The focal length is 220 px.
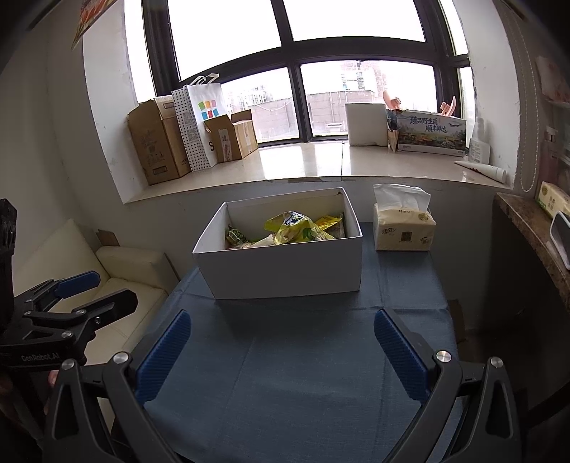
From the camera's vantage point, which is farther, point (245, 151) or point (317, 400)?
point (245, 151)

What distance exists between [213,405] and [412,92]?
127.3 centimetres

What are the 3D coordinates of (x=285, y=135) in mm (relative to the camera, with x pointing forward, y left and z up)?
(1059, -5, 496)

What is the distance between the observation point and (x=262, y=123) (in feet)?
3.428

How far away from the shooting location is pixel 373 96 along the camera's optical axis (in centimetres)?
83.8

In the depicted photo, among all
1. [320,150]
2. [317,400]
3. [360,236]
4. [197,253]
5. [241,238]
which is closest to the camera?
[317,400]

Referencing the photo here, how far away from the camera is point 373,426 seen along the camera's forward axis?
175 millimetres

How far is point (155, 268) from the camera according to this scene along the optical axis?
831 mm

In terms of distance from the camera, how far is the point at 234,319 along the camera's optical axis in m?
0.370

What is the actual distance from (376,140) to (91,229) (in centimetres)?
162.3

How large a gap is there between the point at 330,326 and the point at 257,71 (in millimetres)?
1107

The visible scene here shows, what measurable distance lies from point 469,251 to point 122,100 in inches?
59.64

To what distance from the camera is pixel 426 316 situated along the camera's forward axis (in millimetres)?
294

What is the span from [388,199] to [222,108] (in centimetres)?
94.9

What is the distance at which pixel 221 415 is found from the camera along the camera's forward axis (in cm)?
21.5

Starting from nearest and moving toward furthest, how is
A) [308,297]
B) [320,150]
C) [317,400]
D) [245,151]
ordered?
[317,400] < [308,297] < [320,150] < [245,151]

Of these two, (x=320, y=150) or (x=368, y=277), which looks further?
(x=320, y=150)

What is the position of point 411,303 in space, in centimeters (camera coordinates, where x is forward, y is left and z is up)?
(32.5, -22.3, -12.2)

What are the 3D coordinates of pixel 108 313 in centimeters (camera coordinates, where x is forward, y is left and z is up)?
(10.1, 11.4, -5.0)

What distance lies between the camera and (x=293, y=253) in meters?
0.340

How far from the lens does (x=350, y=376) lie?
0.247 meters

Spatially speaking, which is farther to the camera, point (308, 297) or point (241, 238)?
point (241, 238)

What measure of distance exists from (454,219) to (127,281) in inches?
56.59
